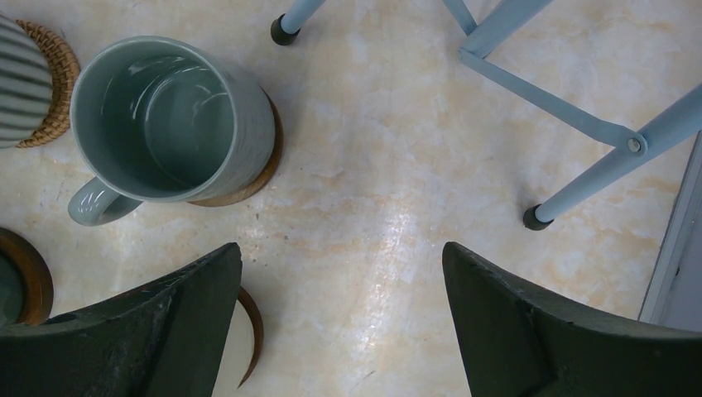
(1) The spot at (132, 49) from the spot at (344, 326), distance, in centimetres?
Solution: 24.7 cm.
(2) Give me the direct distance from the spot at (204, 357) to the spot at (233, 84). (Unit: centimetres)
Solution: 14.9 cm.
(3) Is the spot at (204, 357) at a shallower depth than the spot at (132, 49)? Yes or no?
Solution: Yes.
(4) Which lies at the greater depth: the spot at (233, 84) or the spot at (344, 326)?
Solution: The spot at (344, 326).
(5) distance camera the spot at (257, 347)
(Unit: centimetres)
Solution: 29.7 cm.
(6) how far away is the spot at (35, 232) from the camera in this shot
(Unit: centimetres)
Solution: 28.9 cm.
